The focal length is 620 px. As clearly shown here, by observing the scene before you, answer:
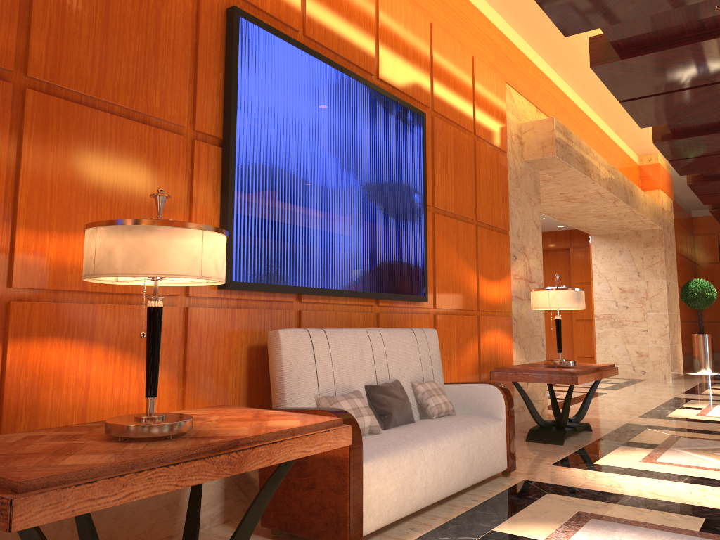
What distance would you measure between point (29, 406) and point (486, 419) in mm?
2603

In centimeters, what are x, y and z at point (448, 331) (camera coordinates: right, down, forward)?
(71, 69, 498)

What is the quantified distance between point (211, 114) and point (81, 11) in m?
0.74

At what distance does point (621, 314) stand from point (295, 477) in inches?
412

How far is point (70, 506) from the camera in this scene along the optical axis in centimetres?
148

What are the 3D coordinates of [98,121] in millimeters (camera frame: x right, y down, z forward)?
(-1083, -509, 2576)

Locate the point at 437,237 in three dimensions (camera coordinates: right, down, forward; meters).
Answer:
(0.62, -0.06, 4.94)

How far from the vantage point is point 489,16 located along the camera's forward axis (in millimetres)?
6275

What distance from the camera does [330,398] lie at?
3.10 meters

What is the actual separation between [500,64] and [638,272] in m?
6.96

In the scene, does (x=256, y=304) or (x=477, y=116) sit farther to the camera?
(x=477, y=116)

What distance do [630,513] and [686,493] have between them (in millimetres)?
618

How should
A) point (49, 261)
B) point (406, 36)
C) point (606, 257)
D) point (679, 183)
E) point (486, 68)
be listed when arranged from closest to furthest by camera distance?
point (49, 261)
point (406, 36)
point (486, 68)
point (606, 257)
point (679, 183)

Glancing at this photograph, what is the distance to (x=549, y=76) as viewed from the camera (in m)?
7.76

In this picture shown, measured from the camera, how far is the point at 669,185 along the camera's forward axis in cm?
1235

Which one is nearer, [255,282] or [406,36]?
[255,282]

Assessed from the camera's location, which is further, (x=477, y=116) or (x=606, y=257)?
(x=606, y=257)

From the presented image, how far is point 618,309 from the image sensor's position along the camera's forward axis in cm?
1185

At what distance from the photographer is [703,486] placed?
3758 millimetres

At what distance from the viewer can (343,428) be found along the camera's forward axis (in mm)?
2347

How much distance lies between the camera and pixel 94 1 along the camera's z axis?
260 cm

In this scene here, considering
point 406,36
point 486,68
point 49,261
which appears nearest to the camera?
point 49,261

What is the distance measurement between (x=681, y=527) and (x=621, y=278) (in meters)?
9.56
